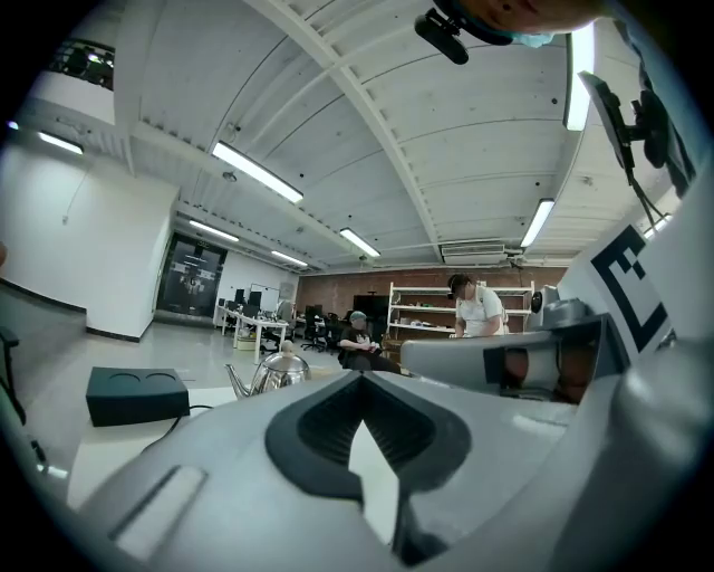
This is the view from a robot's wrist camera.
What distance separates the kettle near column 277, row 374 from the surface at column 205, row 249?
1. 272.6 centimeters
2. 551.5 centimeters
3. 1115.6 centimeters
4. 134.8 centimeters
2. 551.5 centimeters

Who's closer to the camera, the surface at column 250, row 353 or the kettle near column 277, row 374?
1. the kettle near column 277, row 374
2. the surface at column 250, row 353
1. the kettle near column 277, row 374

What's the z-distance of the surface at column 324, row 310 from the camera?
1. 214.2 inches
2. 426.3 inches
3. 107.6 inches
1. 214.2 inches

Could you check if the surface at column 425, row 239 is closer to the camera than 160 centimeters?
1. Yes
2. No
2. No

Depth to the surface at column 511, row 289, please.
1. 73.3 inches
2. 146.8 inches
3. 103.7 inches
3. 103.7 inches

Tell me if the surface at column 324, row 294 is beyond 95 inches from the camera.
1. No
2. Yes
2. Yes

